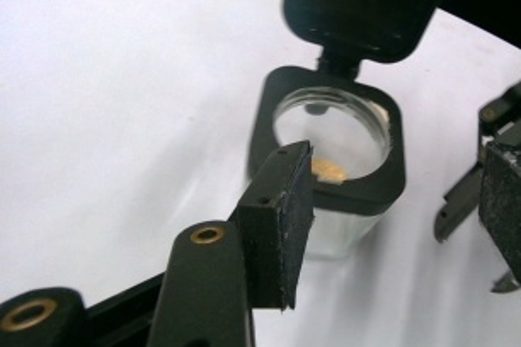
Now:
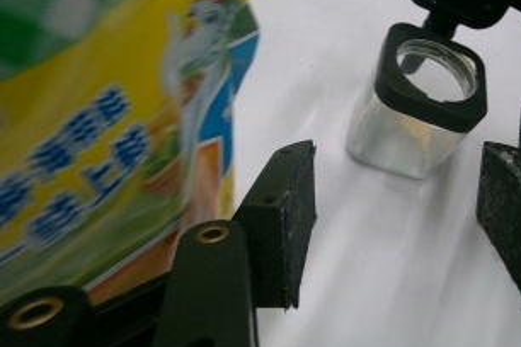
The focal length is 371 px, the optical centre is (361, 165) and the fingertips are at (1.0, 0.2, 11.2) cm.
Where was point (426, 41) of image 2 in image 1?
[321, 88]
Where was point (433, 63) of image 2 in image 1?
[338, 113]
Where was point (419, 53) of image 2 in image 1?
[317, 101]
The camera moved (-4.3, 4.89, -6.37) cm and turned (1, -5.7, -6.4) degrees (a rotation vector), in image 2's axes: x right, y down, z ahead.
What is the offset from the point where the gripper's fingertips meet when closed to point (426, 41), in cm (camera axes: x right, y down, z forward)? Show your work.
In image 1: (321, 88)
Lens distortion: small
Corrected for the turn = (321, 88) rotated by (-1, 5.7, 6.4) degrees = (366, 93)
Disparity in x = 366 - 426 = -60 px
Pixels from centre = 366 - 361 = 5 px
Depth = (focal length * move right - pixels from centre * move ahead) / disparity = (371 * (-4.3) - 5 * (-6.37)) / (-60) = (-1595.3 - (-31.85)) / (-60) = -1563.45 / (-60) = 26.1 cm
Right of the camera = (x - centre x) * depth / focal length = (426 - 361) * 26.1 / 371 = 4.6 cm
Down from the camera = (y - centre y) * depth / focal length = (41 - 165) * 26.1 / 371 = -8.7 cm
From the fingertips = (right, down, depth) - fingertips = (4.6, -8.7, 26.1) - (1.0, 0.2, 11.2) = (3.6, -8.9, 14.9) cm
If I closed now, would that point be between the fingertips? no
